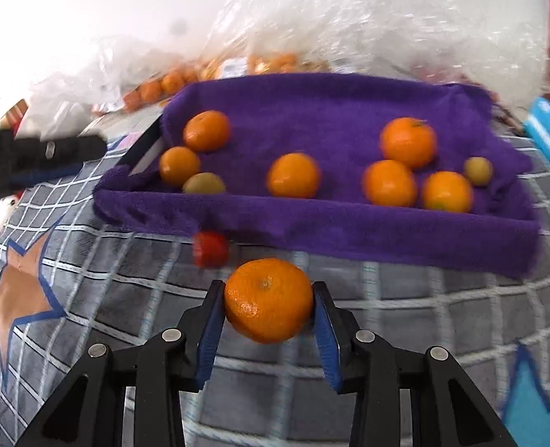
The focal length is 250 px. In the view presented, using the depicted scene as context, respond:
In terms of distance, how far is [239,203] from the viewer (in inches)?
5.25

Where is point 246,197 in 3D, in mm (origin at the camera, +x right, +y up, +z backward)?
(-15, 14, -134)

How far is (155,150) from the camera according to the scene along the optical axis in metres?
0.222

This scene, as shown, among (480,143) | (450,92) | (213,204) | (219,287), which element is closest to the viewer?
(219,287)

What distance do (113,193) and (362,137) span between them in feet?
0.682

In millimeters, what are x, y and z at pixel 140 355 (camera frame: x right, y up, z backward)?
(-41, -40, -62)

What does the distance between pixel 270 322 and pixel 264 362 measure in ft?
0.106

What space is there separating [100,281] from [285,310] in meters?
0.140

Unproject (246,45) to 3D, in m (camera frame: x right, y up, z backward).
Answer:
(-0.041, 0.262, -0.304)

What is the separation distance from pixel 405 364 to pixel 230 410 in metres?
0.081

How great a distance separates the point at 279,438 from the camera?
0.274ft

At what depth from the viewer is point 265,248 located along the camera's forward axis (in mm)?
153

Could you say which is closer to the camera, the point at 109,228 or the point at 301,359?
the point at 301,359

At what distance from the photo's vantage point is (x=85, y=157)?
0.100 m

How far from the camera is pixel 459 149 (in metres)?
0.185

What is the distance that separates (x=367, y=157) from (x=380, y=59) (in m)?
0.174

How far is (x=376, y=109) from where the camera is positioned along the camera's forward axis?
236 mm

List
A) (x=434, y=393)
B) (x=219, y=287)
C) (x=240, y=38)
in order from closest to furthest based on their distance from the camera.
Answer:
1. (x=434, y=393)
2. (x=219, y=287)
3. (x=240, y=38)

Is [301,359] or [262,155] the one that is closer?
[301,359]

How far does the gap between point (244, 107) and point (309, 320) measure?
0.242 meters

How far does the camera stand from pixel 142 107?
13.83 inches

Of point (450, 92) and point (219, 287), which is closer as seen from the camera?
point (219, 287)

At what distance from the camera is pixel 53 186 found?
254 mm
